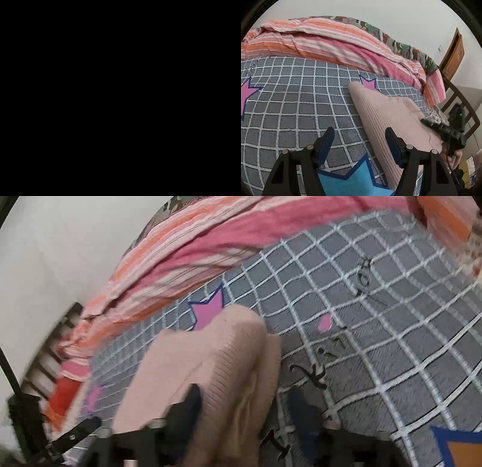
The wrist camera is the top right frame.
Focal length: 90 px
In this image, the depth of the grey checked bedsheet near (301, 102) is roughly 7.4 inches.
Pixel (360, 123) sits 8.7 inches from the camera.
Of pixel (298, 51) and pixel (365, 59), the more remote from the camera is pixel (365, 59).
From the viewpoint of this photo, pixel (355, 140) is 7.1 inches away.
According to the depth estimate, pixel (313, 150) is 2.7 inches from the camera.
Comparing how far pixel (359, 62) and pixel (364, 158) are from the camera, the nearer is pixel (364, 158).
